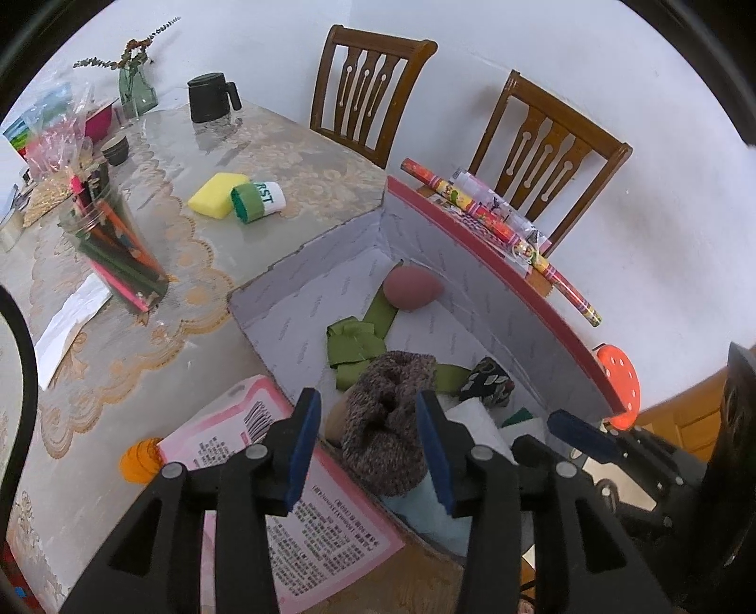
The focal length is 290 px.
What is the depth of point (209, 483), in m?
0.067
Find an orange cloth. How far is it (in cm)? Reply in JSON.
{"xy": [140, 463], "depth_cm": 14.6}
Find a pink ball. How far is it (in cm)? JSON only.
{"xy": [410, 288], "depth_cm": 24.5}
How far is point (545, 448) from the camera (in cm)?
12.2
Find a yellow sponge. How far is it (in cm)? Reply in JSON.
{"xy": [211, 201], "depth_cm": 28.3}
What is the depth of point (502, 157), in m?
0.722
